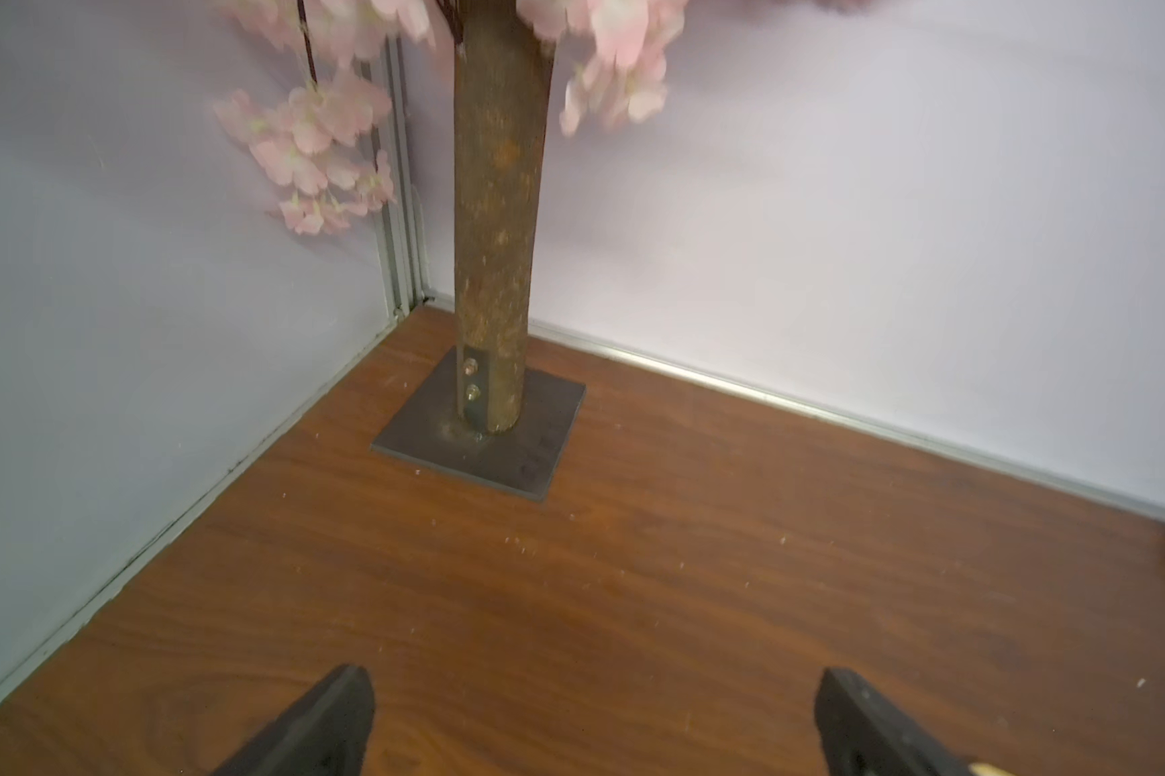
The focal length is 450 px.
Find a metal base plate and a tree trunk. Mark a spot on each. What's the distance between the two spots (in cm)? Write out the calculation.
Metal base plate: pixel (508, 461), depth ≈ 36.2 cm
Tree trunk: pixel (504, 66), depth ≈ 22.1 cm
Gap across the image ≈ 19.6 cm
Depth gap = 36.2 - 22.1 = 14.1 cm
Distance = √(gap across the image² + depth gap²) = √(19.6² + 14.1²) = 24.1 cm
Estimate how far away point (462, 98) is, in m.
0.235
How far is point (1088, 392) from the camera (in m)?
0.436
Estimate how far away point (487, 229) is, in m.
0.272
